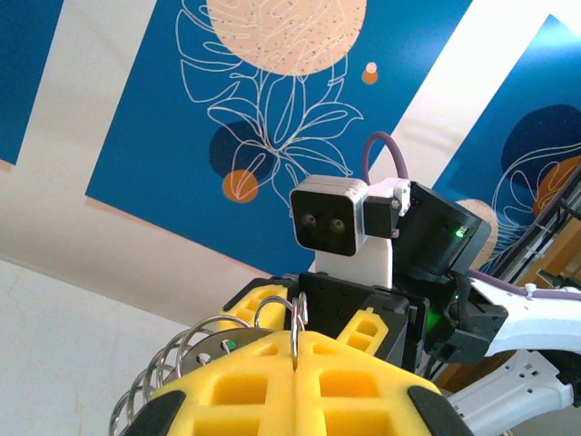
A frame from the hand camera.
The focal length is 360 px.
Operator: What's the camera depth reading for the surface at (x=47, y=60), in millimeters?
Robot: 525
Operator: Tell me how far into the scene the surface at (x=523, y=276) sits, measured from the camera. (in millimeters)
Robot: 719
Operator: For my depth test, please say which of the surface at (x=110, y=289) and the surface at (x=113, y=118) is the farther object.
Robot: surface at (x=110, y=289)
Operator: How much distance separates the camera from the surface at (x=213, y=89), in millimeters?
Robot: 561
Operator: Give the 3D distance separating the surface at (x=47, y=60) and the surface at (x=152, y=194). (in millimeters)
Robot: 246
